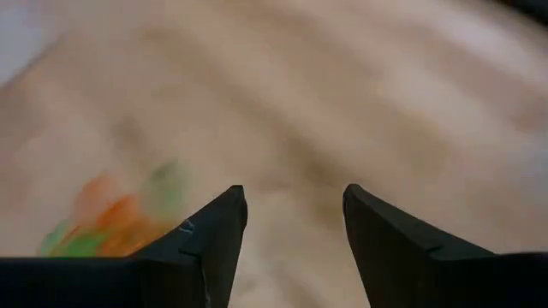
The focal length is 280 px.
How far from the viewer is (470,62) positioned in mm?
257

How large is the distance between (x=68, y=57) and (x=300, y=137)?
295 mm

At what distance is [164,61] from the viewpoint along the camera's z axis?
308 millimetres

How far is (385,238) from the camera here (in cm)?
7.5

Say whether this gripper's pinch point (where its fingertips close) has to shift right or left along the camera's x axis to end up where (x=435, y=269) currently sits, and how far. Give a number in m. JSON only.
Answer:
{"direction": "right", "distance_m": 0.023}

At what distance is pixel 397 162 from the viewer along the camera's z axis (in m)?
0.244

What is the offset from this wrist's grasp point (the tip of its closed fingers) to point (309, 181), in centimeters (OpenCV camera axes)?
(2.3, 0.8, 14.3)

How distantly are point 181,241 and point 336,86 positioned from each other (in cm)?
23.9

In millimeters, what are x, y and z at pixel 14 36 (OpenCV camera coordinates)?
(-284, -128, 306)

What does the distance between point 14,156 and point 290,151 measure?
307 mm

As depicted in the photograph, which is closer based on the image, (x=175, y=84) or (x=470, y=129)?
(x=470, y=129)

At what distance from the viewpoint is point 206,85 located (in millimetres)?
292

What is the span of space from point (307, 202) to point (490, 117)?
6.94 inches

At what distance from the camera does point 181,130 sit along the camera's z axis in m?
0.284

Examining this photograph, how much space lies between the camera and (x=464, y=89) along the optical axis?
25.2cm

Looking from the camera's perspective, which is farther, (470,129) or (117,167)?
(117,167)

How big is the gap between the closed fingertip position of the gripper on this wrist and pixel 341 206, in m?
0.145

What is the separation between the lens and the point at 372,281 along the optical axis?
0.085 metres

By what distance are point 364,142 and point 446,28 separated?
141 millimetres

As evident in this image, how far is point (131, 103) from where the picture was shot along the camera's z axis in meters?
0.301

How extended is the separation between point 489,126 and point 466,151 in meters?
0.031

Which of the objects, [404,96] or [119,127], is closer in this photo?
[404,96]

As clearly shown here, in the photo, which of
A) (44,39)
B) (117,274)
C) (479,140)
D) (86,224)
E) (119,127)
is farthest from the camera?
(44,39)

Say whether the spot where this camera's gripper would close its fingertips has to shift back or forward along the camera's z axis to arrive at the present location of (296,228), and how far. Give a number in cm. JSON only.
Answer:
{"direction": "forward", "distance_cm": 13.4}

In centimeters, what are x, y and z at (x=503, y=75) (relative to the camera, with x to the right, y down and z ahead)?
(20.9, -6.9, 24.9)

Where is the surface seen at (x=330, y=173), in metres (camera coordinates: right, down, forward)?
(0.052, 0.019, 0.251)

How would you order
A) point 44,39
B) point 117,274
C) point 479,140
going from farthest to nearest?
point 44,39 → point 479,140 → point 117,274
